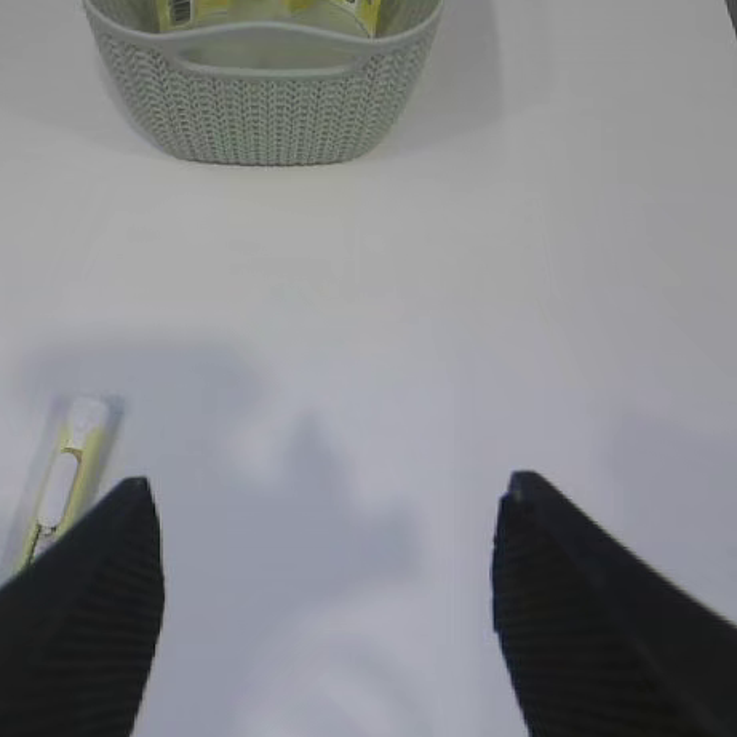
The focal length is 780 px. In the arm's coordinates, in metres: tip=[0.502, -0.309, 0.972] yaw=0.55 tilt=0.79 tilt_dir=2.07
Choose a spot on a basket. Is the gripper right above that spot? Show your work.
Basket: pixel (242, 115)
Spot straight below the gripper: (291, 579)
Error right in the picture: about -0.023 m
Error up in the picture: about 0.188 m
Picture right, in the arm's axes = (cos(yaw), sin(yaw)) = (cos(0.55), sin(0.55)) = (0.853, 0.523)
Picture up, in the arm's axes = (-sin(yaw), cos(yaw)) = (-0.523, 0.853)
Move = error right * picture right + error up * picture up = -0.023 * (0.853, 0.523) + 0.188 * (-0.523, 0.853) = (-0.118, 0.148) m
Goal = tip + move = (0.502, -0.309) + (-0.118, 0.148) = (0.384, -0.161) m
Length of the move = sqrt((-0.118)^2 + 0.148^2) = 0.189 m
Lined up (within 0.02 m)? 0.189 >= 0.02, so no
